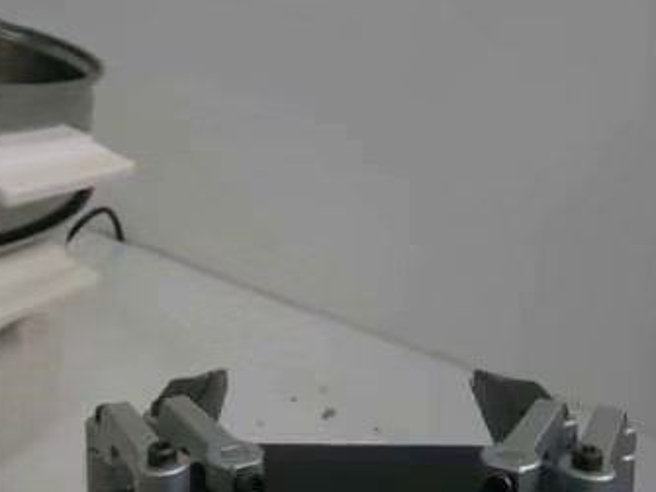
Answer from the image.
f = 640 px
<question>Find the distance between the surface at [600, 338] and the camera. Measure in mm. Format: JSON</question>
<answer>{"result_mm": 552}</answer>
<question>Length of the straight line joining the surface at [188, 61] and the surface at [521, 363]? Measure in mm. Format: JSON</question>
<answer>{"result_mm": 419}</answer>
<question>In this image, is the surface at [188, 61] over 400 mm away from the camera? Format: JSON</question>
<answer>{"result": true}</answer>
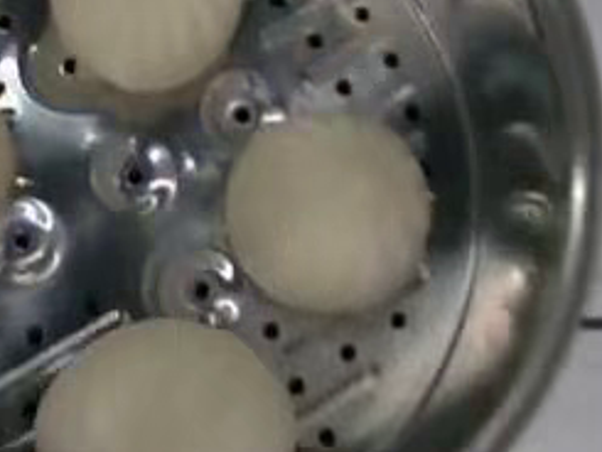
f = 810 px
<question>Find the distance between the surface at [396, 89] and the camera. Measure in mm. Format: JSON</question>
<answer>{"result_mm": 348}</answer>
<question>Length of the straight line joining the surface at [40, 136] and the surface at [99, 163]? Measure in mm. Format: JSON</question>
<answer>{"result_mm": 26}</answer>
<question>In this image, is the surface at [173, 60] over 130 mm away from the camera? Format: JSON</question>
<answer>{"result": true}</answer>
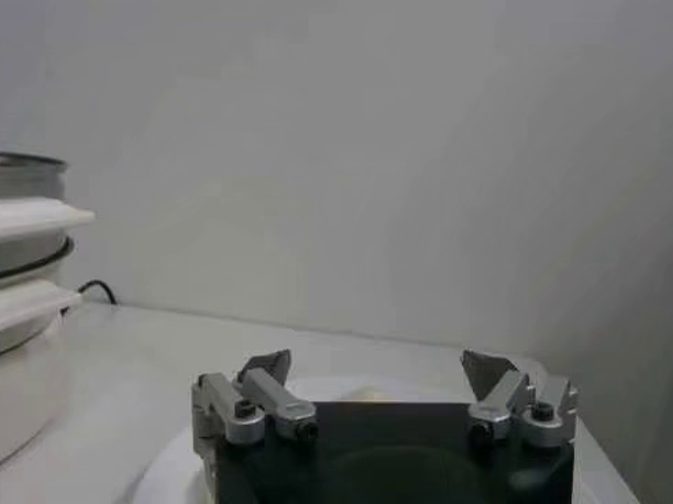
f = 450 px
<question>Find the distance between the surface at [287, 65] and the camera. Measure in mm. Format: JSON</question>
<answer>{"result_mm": 584}</answer>
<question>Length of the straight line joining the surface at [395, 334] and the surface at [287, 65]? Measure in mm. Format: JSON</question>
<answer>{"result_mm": 388}</answer>
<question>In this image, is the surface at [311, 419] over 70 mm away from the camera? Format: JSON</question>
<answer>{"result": true}</answer>
